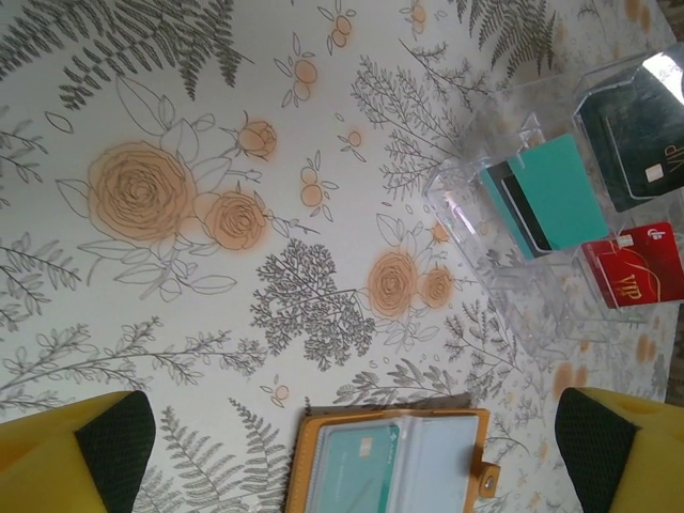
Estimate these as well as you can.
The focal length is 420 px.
<question>Could you work out the full three-part move from my fingertips to the teal-green credit card at x=357, y=456?</question>
<answer>0.5 centimeters to the right, 13.2 centimeters down and 9.2 centimeters forward</answer>
<question>Say whether the red card at x=637, y=273 is less than 38 centimeters from the pincer tips. Return a boolean.</question>
<answer>true</answer>
